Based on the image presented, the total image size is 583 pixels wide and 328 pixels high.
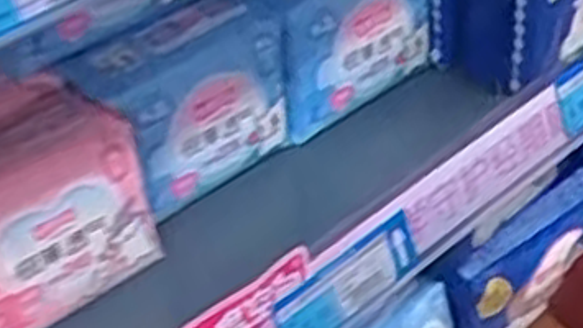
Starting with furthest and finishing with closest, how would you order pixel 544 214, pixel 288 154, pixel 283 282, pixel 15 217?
pixel 544 214, pixel 288 154, pixel 283 282, pixel 15 217

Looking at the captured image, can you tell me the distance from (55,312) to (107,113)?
0.100 meters

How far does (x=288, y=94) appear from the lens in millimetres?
602

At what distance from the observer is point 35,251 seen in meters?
0.506

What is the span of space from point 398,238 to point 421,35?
0.136 meters

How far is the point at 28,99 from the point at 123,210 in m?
0.072

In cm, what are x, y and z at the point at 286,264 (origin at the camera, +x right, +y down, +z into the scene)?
(-0.2, 5.0, 53.7)

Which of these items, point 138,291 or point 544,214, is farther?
point 544,214

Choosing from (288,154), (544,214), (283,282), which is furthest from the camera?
(544,214)

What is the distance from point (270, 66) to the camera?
1.902ft

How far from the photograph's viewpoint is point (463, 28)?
659 millimetres

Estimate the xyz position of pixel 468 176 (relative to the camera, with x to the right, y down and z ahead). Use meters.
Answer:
(0.103, 0.007, 0.618)

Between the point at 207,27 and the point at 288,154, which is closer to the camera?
the point at 207,27

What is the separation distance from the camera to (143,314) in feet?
1.947

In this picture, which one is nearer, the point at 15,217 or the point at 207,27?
the point at 15,217

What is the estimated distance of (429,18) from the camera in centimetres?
64.7

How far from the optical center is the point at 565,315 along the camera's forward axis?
479 mm

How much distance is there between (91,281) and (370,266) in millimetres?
146

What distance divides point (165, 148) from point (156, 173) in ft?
0.045

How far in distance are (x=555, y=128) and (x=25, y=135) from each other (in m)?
0.322

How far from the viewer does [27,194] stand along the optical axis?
1.624 feet

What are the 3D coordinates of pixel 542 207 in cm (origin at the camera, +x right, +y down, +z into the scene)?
(18.7, 3.2, 78.9)

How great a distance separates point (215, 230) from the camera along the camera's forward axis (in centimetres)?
61.2
